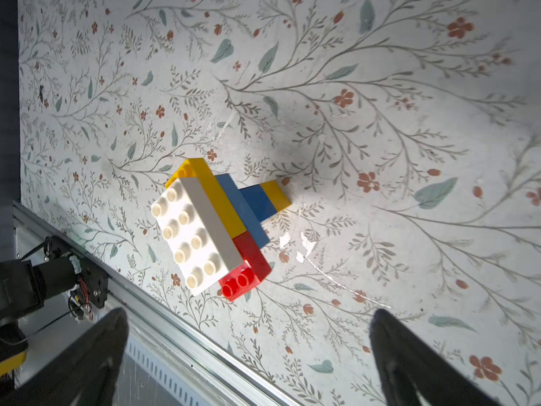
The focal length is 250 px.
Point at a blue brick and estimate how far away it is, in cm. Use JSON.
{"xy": [236, 197], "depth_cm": 18.7}
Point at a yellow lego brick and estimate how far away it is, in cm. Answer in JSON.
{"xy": [279, 200], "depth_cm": 25.2}
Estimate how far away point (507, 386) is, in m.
0.193
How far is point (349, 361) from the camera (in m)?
0.252
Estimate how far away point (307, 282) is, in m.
0.266
